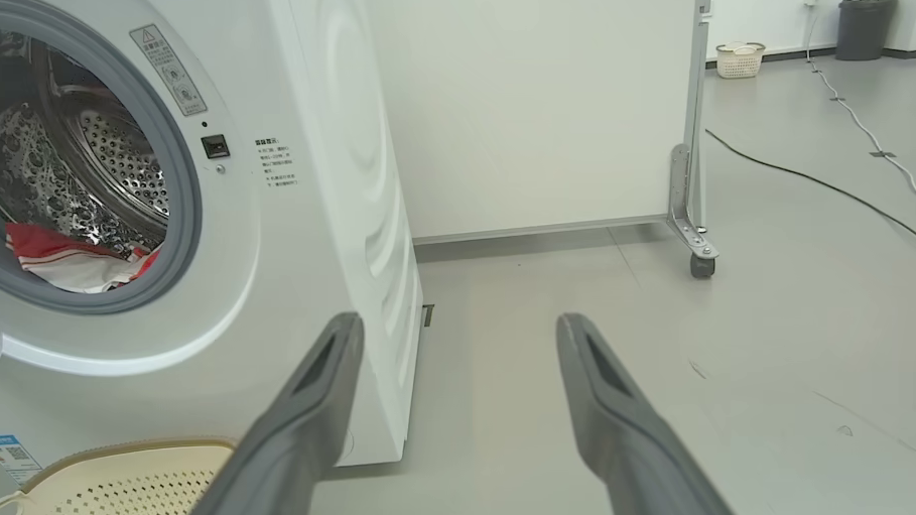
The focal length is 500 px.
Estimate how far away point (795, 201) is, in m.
1.107
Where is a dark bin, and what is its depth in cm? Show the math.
Pixel: (862, 27)
Edges: (838, 26), (890, 30)
Size in pixels = √((890 - 838)² + (30 - 26)²) = 52 px
True size ≈ 21.3 cm
Distance = focal length · true size / size in pixels = 500 · 21.3 / 52 = 204.8 cm
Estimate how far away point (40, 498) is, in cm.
52.7
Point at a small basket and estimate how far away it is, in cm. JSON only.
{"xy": [741, 59], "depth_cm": 223.1}
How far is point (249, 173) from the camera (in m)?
0.438
